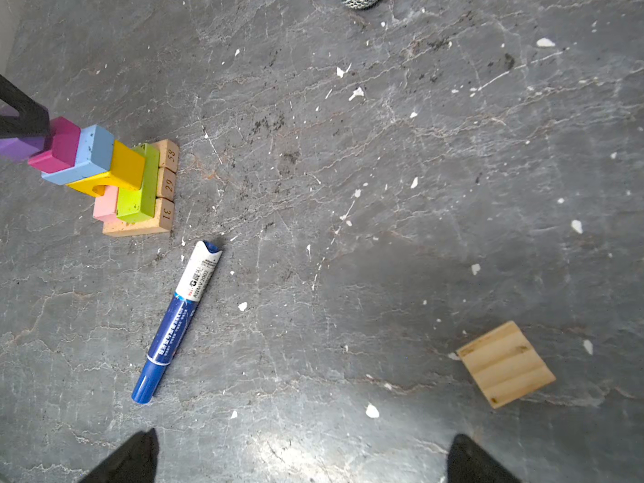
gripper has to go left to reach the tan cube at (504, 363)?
No.
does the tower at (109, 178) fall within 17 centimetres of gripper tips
No.
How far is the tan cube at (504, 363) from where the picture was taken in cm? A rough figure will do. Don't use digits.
Fifteen centimetres.
